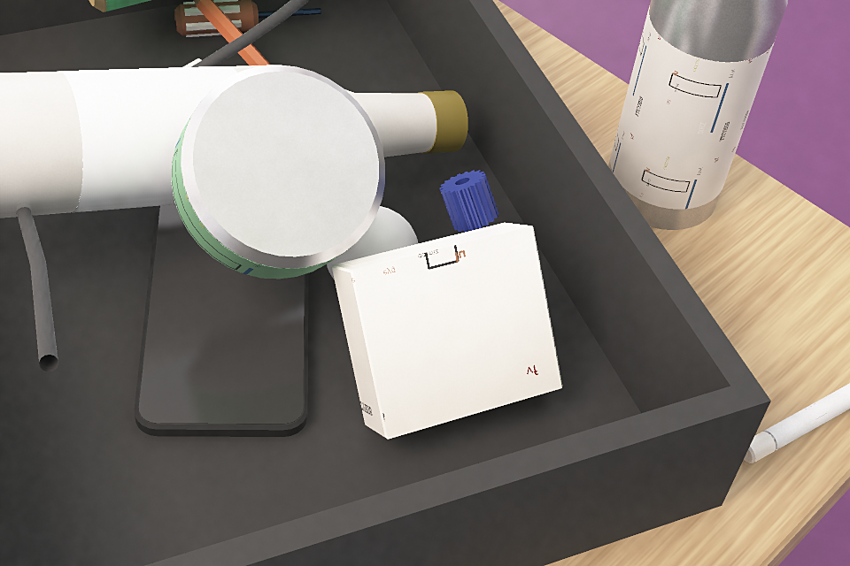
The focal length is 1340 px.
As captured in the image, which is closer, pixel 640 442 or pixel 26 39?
pixel 640 442

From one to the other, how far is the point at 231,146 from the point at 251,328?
0.311 feet

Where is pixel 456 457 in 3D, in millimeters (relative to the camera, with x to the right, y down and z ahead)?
(13, 74, 569)

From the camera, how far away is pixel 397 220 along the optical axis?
602 mm

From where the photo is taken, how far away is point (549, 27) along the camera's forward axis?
2.280 meters

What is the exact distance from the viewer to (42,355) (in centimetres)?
40.9

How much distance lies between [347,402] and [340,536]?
13.0 centimetres

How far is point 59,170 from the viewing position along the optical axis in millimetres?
545

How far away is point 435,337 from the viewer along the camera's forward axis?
55.1 centimetres

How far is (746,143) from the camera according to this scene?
6.979 ft

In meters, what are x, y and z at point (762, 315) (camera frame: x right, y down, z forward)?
(0.161, 0.015, 0.641)

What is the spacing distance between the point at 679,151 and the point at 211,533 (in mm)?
279

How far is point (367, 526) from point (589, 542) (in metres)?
0.121

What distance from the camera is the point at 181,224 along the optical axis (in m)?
0.632

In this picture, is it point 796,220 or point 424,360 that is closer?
point 424,360

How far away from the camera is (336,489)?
1.815ft

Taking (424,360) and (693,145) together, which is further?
(693,145)
